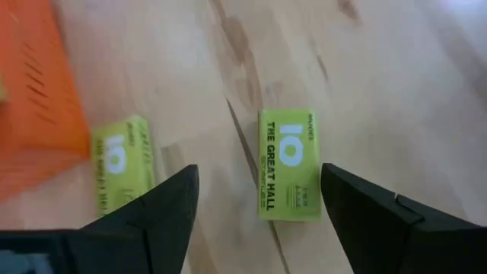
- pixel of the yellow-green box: (x=288, y=164)
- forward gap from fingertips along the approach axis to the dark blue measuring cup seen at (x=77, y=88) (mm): not in view
